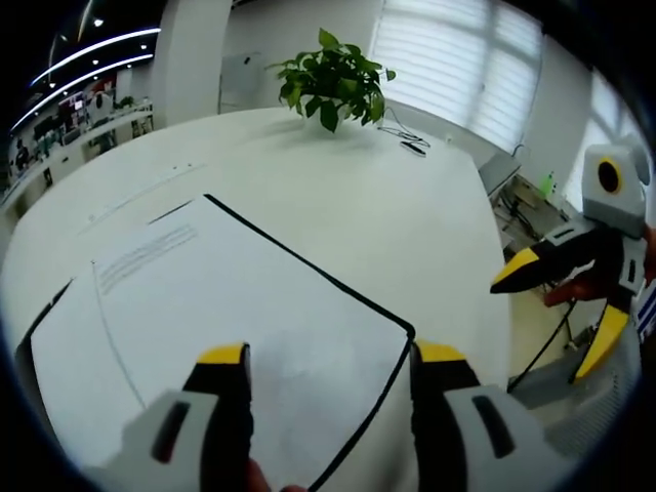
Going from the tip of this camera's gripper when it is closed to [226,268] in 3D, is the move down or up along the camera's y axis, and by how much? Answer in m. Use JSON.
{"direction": "up", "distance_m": 0.038}

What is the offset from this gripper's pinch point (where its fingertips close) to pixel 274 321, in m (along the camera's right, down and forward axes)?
(-0.046, -0.001, 0.038)

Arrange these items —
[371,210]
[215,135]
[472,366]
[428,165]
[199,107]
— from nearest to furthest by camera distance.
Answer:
1. [472,366]
2. [371,210]
3. [215,135]
4. [428,165]
5. [199,107]

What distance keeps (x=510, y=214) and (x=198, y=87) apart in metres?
3.72

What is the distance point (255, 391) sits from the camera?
0.11 m

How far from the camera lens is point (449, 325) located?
0.607 ft

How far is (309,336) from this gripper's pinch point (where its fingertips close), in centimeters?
4.0

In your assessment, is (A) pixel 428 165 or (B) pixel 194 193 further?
(A) pixel 428 165

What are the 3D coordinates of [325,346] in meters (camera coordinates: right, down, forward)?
(-0.004, 0.074, 0.146)

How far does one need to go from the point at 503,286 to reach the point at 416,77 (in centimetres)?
231.8

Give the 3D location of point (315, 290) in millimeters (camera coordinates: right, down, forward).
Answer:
(-13, 38, 182)

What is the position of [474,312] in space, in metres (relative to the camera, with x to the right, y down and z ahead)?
(0.166, 0.077, 0.201)

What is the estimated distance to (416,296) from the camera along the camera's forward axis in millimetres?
208

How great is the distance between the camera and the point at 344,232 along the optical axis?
0.27 metres

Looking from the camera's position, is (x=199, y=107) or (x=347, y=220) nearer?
(x=347, y=220)

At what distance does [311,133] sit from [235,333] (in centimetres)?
64.4

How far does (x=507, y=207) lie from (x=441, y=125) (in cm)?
106.4

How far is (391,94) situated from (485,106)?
98.2 cm

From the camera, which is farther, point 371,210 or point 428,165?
point 428,165

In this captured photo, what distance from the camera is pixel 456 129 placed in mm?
1632

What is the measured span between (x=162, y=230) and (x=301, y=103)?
0.55 meters

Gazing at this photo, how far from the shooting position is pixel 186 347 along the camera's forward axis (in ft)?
0.39

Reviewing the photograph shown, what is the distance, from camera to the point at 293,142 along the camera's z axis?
0.52m

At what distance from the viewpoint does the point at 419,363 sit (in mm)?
80

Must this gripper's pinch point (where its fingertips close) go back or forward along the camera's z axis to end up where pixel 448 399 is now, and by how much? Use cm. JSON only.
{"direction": "back", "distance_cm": 6.4}

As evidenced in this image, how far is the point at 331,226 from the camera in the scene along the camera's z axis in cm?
27.1

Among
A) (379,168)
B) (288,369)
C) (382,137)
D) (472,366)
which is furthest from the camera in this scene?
(382,137)
